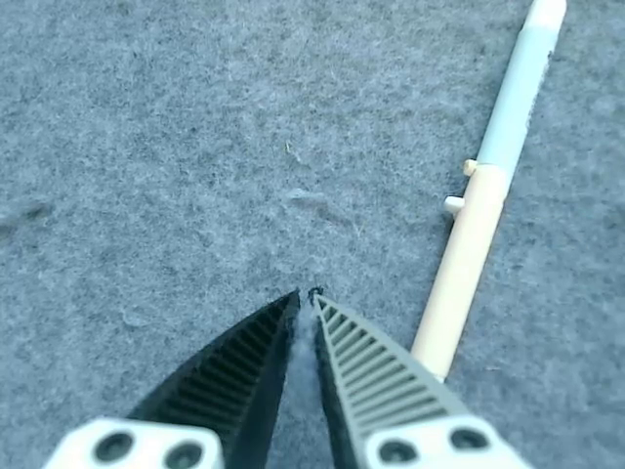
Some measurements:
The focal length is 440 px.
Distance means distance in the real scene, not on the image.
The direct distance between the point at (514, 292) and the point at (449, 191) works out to 3.7 centimeters.
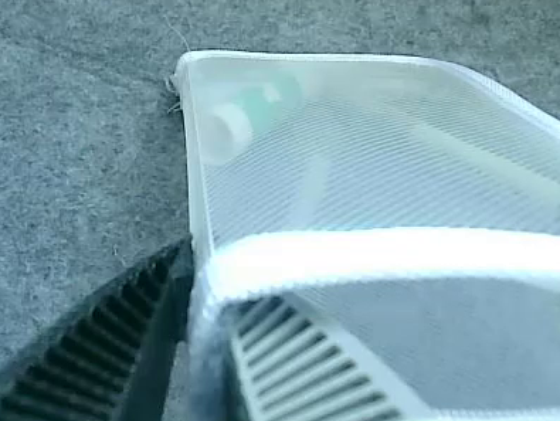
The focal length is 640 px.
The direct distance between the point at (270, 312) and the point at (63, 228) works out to 18.4 centimeters.
